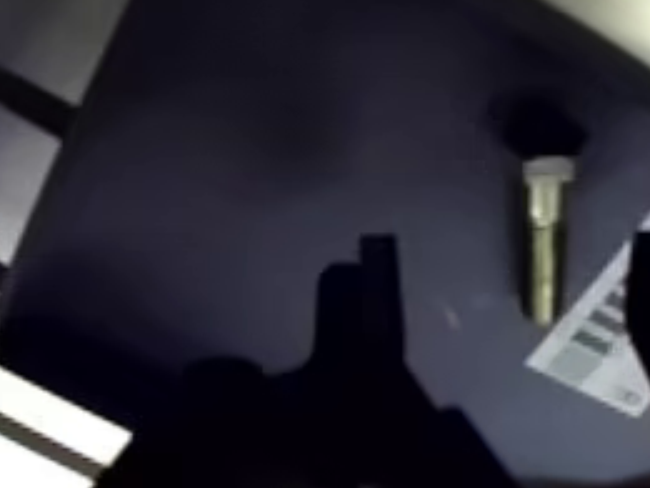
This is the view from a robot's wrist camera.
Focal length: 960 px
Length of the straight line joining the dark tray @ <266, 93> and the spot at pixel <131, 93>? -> 2.8 cm
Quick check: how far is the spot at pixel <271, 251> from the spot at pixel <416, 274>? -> 3.3 cm
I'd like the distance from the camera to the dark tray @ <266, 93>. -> 19.5 cm
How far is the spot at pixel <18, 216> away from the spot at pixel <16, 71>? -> 3.8 cm
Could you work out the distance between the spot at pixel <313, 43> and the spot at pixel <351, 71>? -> 1.0 cm
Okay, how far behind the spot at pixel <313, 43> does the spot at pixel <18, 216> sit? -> 3.6 cm
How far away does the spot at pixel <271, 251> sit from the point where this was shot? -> 21.6 cm
